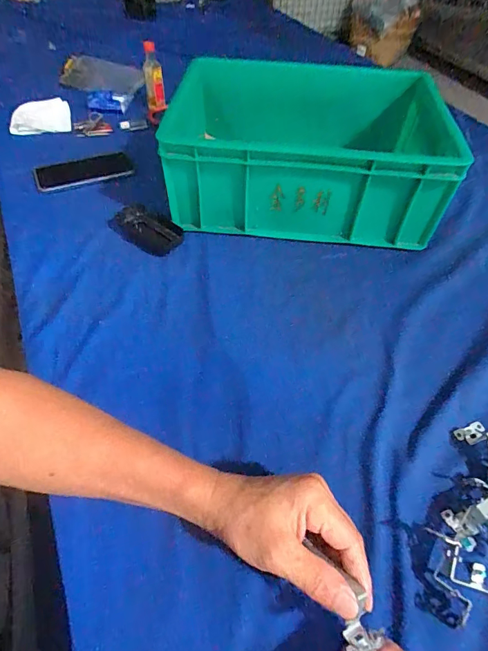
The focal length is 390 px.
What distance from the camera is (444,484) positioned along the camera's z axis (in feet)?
1.220

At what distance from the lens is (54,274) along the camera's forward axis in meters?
0.525

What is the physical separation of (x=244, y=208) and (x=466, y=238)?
349 millimetres

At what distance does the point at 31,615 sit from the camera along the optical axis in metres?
0.387

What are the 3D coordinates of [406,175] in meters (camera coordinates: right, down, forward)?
(0.210, -0.193, 0.499)

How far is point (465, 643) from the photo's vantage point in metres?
0.297

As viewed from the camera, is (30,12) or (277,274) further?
(30,12)

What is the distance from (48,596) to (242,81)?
0.786m

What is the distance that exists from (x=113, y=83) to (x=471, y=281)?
0.928m

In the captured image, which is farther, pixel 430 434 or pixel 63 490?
pixel 430 434

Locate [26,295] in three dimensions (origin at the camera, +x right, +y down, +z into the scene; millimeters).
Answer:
(-276, -38, 492)

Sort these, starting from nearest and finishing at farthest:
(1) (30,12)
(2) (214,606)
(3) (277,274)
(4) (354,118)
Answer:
(2) (214,606) → (3) (277,274) → (4) (354,118) → (1) (30,12)

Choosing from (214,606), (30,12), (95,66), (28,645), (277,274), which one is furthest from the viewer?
(30,12)

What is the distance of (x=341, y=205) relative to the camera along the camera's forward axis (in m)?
0.546

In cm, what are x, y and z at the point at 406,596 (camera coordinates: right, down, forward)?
(13.3, 22.2, 31.8)

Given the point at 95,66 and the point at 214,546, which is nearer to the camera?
the point at 214,546

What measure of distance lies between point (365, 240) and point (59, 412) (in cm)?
47.0

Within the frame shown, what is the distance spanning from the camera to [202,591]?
0.313 metres

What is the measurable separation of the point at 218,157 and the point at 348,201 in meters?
0.188

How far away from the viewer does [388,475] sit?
0.376m

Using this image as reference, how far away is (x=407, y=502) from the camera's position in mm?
361

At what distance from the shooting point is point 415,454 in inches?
15.32

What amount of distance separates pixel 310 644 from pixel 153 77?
0.988 m
